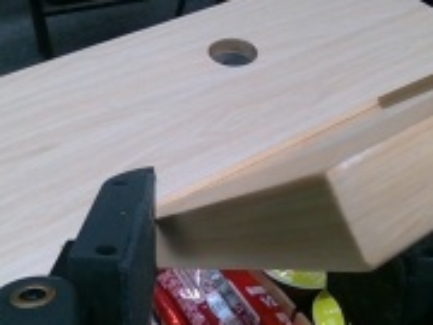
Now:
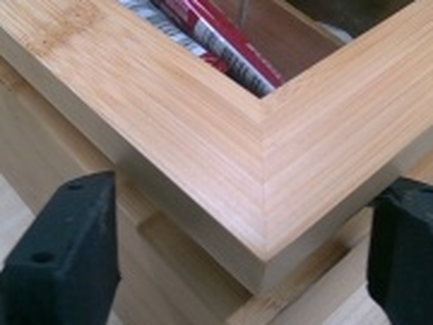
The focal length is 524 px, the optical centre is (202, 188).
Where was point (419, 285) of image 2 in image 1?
on the gripper
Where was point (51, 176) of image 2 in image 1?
out of view
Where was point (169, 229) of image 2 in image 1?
out of view
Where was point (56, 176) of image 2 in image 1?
out of view
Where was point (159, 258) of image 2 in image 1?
out of view
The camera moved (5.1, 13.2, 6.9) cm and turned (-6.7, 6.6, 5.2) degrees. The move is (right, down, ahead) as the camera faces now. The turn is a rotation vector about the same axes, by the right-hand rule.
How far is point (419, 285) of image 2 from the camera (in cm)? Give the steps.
Same point in image 1: it moves with the camera, so can't triangulate
Depth ≈ 7.8 cm
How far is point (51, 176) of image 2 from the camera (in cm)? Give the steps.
Same point in image 1: out of view, so can't triangulate
Depth ≈ 13.5 cm
